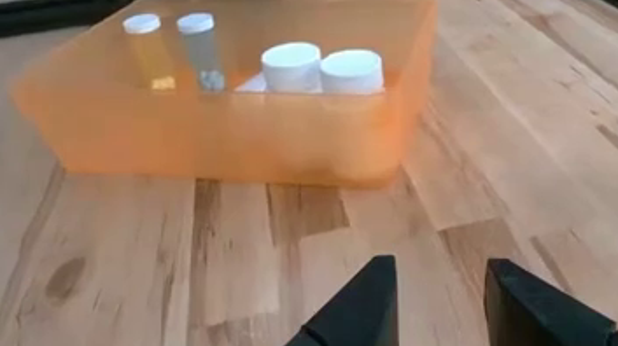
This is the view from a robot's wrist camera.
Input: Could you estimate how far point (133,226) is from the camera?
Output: around 34.9 cm
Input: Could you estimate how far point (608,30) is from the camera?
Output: around 48.3 cm
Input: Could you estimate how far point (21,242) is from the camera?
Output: around 35.4 cm
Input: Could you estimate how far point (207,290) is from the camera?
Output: around 29.3 cm
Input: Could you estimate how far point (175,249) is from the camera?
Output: around 32.6 cm
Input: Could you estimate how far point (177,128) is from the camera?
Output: around 35.2 cm
